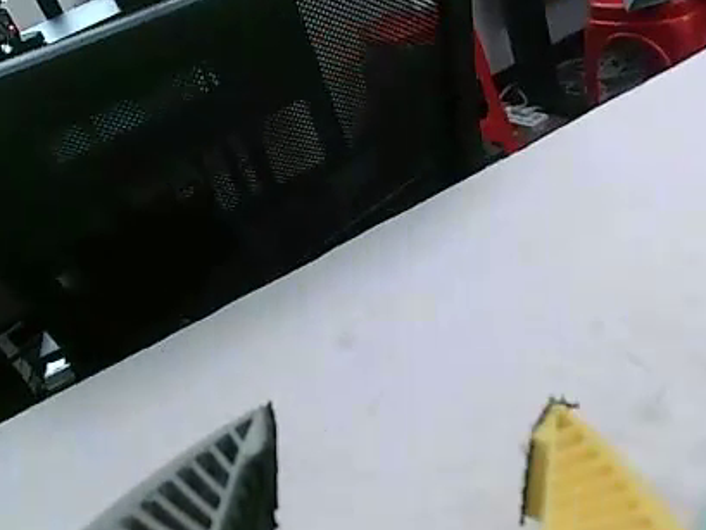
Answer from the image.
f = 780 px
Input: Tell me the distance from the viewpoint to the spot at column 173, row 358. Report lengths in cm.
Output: 50.7 cm
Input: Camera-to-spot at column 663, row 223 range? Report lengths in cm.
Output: 44.4 cm
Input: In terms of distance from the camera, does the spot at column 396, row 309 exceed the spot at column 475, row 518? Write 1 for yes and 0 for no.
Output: 1
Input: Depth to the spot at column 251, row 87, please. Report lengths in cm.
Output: 57.3 cm
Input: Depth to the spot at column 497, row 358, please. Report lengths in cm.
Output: 39.6 cm
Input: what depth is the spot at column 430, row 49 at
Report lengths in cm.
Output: 64.1 cm
